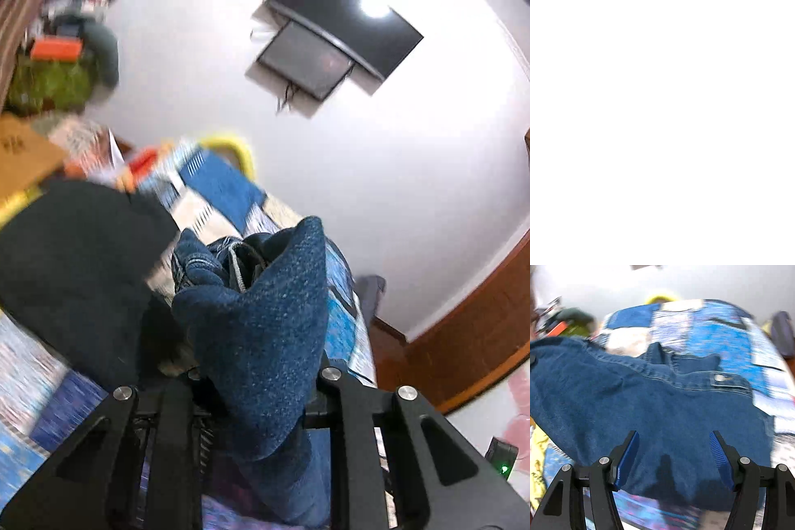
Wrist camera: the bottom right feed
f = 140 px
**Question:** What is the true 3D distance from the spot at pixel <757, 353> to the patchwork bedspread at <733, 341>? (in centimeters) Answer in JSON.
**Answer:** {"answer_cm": 9.3}

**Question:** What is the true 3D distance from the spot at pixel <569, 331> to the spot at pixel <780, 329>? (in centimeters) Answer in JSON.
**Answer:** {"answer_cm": 215.0}

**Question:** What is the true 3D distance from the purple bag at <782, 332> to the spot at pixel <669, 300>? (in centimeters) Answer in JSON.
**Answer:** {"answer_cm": 110.9}

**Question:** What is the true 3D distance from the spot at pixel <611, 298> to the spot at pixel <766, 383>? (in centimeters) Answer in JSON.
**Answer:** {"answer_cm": 155.7}

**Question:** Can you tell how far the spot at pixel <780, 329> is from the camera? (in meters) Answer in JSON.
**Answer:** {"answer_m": 0.784}

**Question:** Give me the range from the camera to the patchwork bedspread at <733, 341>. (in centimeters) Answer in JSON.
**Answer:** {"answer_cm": 37.8}

